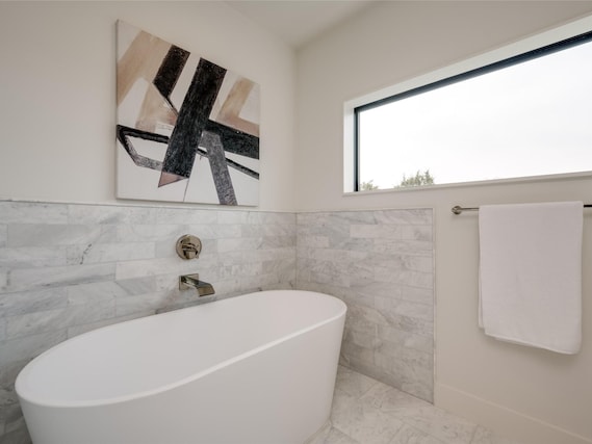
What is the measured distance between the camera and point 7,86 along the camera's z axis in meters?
1.18

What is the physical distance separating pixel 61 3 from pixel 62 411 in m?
1.74

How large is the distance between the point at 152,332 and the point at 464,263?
1.79 meters

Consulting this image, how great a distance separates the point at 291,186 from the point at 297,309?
107cm

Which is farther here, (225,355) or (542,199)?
(225,355)

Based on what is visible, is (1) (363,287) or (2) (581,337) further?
(1) (363,287)

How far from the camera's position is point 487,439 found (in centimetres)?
137

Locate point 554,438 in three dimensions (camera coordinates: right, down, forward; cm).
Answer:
(125, 105, 126)

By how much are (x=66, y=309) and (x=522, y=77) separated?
274 cm

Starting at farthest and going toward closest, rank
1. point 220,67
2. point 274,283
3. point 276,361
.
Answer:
point 274,283 → point 220,67 → point 276,361

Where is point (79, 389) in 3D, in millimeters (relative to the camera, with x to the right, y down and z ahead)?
(-908, 703, 1123)

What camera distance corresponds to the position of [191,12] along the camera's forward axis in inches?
68.7

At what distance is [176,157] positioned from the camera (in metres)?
1.66

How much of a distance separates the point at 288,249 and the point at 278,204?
1.33 feet

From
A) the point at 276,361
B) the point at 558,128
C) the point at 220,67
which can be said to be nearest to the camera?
the point at 276,361

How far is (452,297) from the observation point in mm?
1575

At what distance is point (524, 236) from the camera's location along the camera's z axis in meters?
1.30

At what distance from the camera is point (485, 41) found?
1.47m

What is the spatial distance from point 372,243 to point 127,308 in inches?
62.3

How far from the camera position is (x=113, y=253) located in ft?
4.72

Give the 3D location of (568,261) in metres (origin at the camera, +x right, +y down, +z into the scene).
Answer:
(1.24, 0.18, 1.19)

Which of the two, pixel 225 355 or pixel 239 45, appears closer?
pixel 225 355

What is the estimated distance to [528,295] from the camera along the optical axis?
4.24 ft
